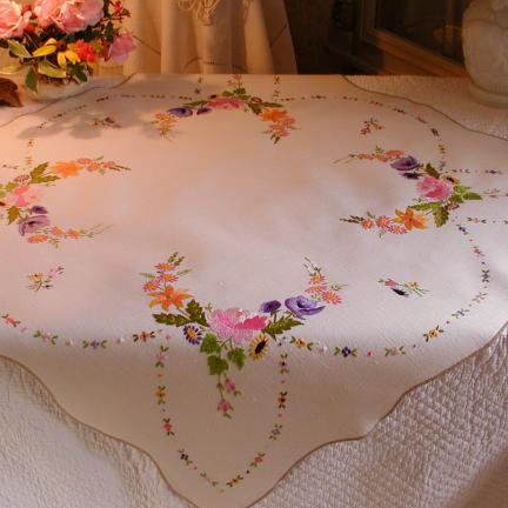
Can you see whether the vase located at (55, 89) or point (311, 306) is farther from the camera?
The vase located at (55, 89)
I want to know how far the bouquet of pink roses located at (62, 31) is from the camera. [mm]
2074 millimetres
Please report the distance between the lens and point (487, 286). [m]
1.691 metres
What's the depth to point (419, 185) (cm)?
191.3 centimetres
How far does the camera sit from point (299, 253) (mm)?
1756 millimetres
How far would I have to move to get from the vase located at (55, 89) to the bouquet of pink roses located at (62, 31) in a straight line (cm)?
11.9 centimetres
